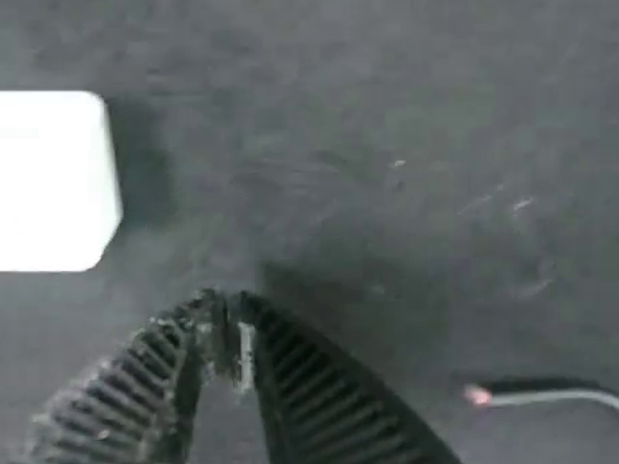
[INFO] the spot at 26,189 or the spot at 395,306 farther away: spot at 395,306
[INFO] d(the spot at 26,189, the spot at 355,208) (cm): 6.6
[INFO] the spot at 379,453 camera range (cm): 8.8
